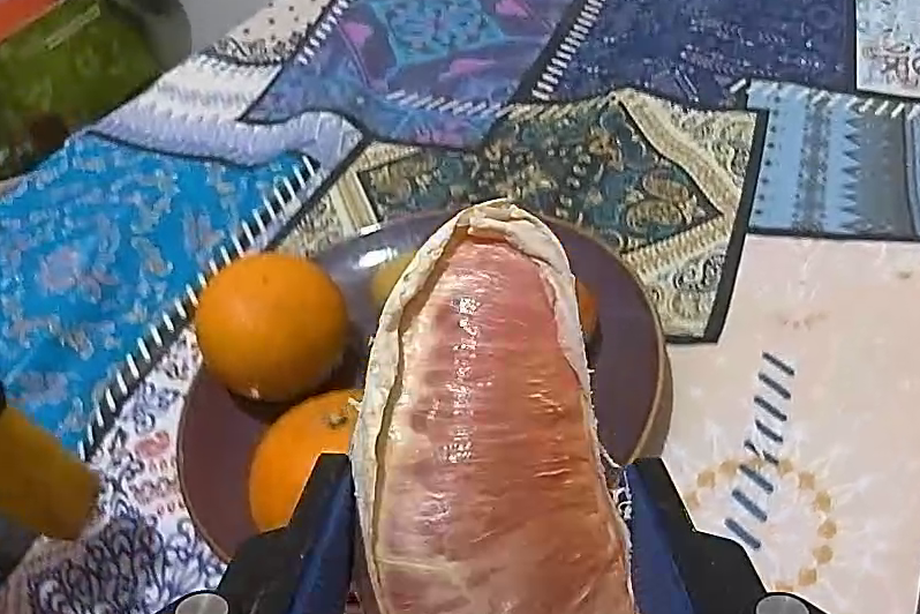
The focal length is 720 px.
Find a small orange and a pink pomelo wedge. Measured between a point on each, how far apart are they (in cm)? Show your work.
Small orange: pixel (271, 313), depth ≈ 26.7 cm
Pink pomelo wedge: pixel (495, 589), depth ≈ 9.9 cm
Difference across the image ≈ 9.1 cm
Depth difference = 26.7 - 9.9 = 16.8 cm
Total distance = sqrt(difference across the image^2 + depth difference^2) = sqrt(9.1^2 + 16.8^2) = 19.1 cm
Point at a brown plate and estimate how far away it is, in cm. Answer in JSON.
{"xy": [219, 427], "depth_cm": 27.8}
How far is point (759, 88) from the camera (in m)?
0.39
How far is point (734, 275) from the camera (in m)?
0.30
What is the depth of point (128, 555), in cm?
24.6
